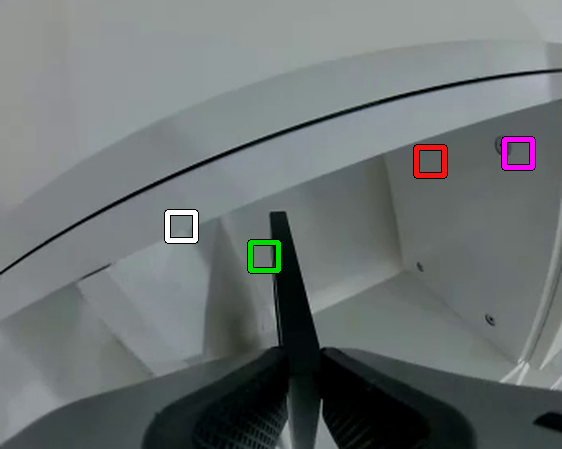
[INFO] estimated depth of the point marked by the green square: 330 millimeters
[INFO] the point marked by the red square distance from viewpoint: 215 millimeters
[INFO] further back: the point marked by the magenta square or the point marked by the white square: the point marked by the magenta square
